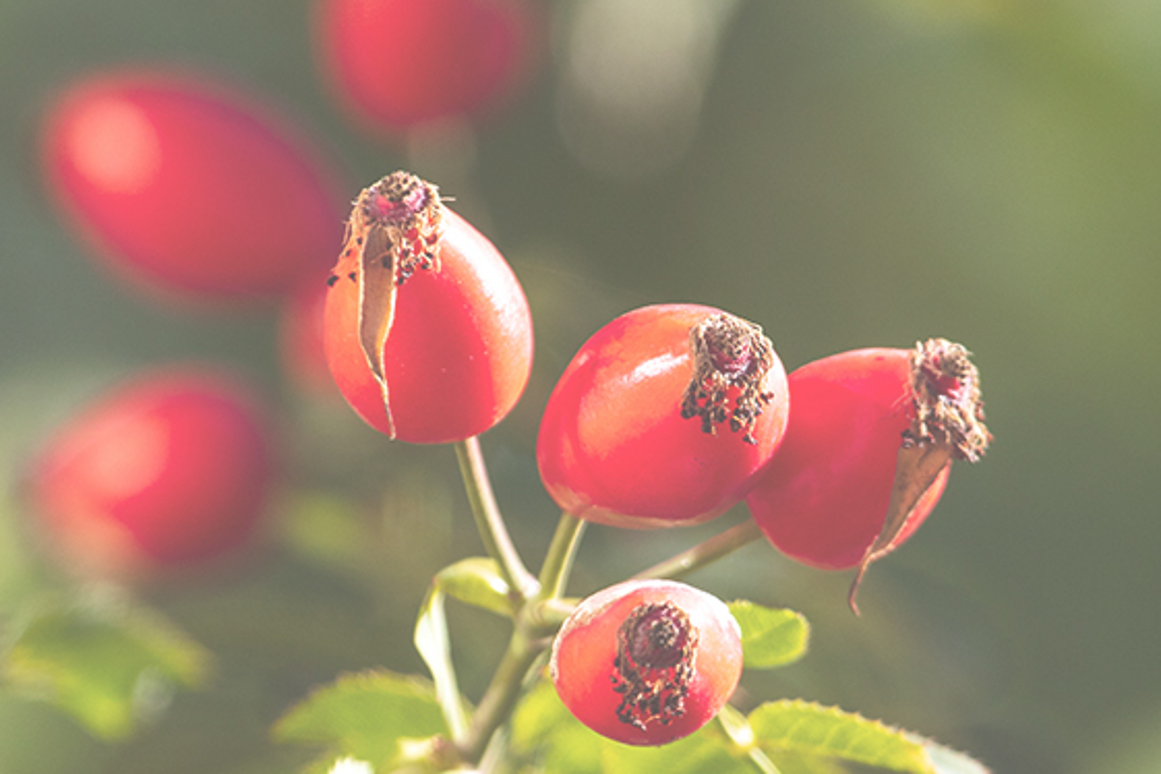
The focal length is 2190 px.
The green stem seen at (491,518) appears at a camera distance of 141 millimeters.
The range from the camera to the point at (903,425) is 138 millimeters.
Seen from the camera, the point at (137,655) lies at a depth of 190 millimeters.
